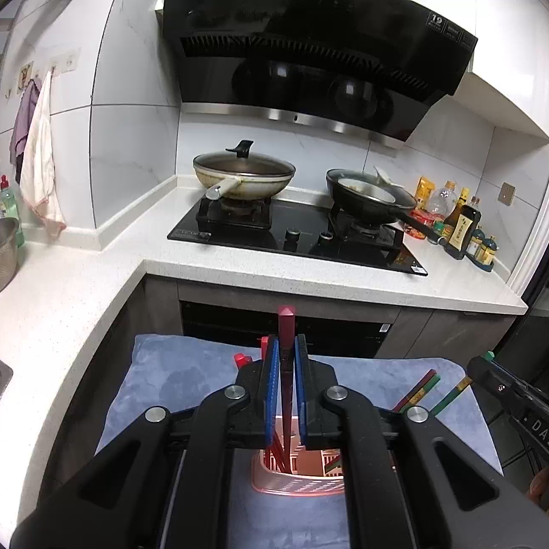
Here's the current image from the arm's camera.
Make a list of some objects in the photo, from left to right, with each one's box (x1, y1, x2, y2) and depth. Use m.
black gas stove: [167, 197, 427, 276]; 0.800 m
pink plastic basket: [251, 416, 344, 497]; 0.178 m
black frying pan: [326, 169, 446, 245]; 0.706 m

